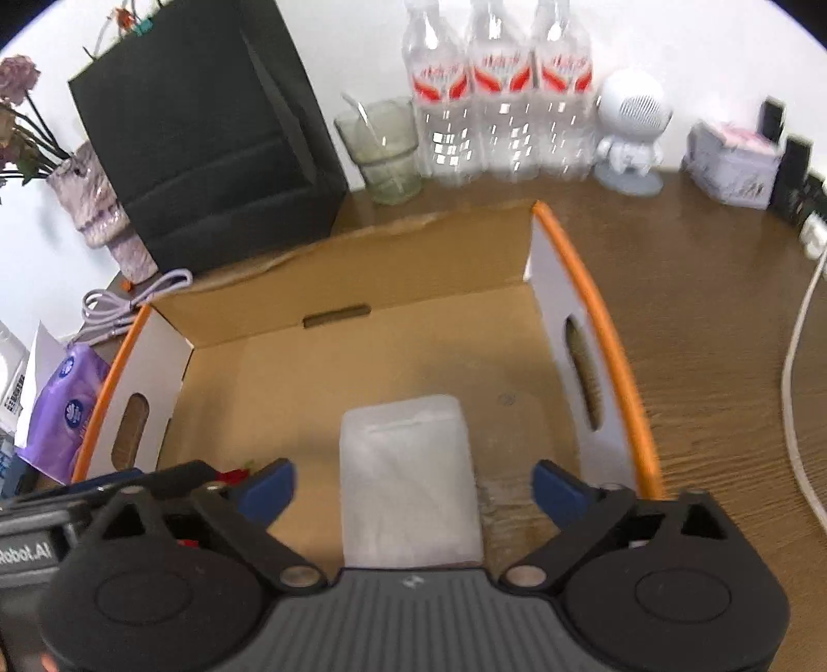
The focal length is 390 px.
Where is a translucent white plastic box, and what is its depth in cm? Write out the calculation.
Location: (409, 476)
Edges: (339, 490), (475, 478)
Size in the image = √((475 − 339)² + (490 − 478)²) = 137 px
Real size ≈ 6.5 cm
Distance = focal length × real size / size in the image = 390 × 6.5 / 137 = 18.5 cm
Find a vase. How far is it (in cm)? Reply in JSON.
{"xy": [104, 207], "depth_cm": 35.3}
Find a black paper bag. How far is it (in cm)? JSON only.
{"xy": [207, 135], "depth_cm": 29.1}
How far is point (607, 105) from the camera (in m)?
0.280
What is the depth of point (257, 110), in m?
0.273
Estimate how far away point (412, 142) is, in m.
0.369
